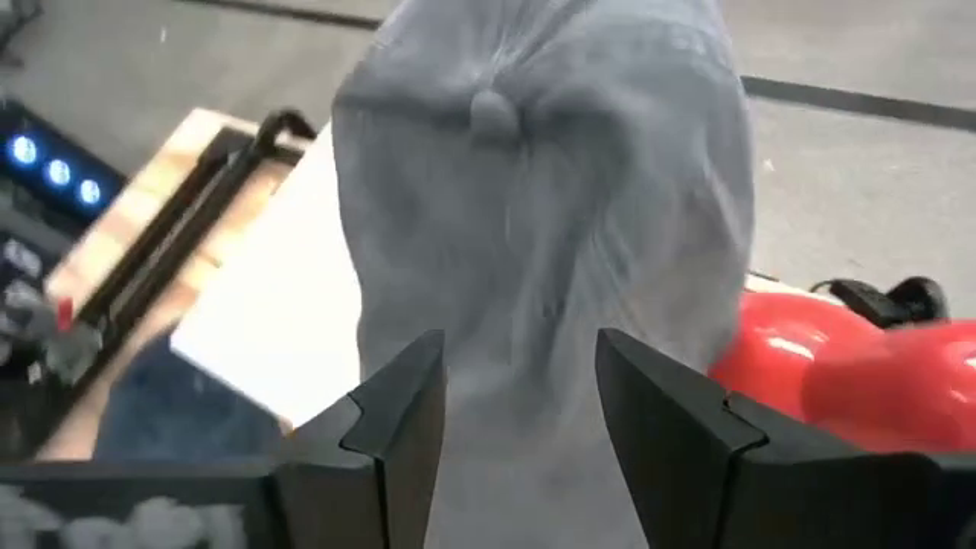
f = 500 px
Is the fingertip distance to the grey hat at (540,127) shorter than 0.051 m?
No
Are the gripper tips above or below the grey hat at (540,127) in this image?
Below
